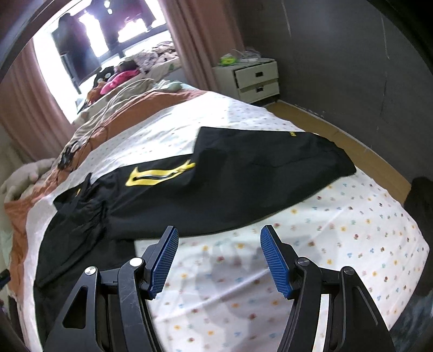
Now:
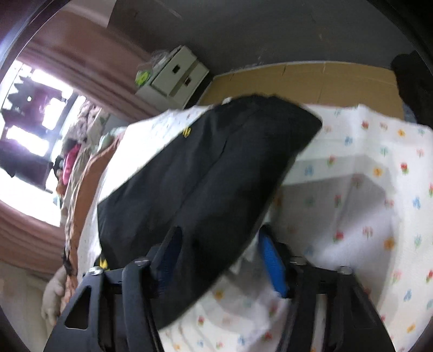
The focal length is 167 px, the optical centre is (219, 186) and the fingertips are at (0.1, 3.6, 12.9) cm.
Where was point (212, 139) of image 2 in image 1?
[309, 150]
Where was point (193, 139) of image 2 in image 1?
[296, 141]
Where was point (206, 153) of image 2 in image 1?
[302, 153]
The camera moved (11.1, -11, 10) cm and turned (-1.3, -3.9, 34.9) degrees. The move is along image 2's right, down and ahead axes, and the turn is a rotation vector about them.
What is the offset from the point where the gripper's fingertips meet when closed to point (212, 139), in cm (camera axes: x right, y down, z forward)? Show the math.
Match in image 1: (309, 150)
Lens distortion: too large to triangulate
Depth by eye ~ 13.8 cm
Right of the camera = (x - centre x) * depth / focal length = (212 - 219) * 13.8 / 167 = -0.6 cm
Down from the camera = (y - centre y) * depth / focal length = (139 - 186) * 13.8 / 167 = -3.9 cm
From the fingertips = (right, down, depth) - fingertips = (-0.6, -3.9, 13.8) - (0.1, 3.6, 12.9) = (-0.7, -7.5, 0.9) cm
Between the fingers? no
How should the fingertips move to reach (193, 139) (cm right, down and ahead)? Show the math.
Match in image 1: (296, 141)
Lens distortion: too large to triangulate
Depth by eye ~ 15.4 cm
Right of the camera ~ -2.4 cm
Down from the camera ~ -4.5 cm
From the fingertips = (right, down, depth) - fingertips = (-2.4, -4.5, 15.4) - (0.1, 3.6, 12.9) = (-2.5, -8.1, 2.5) cm
Between the fingers? no
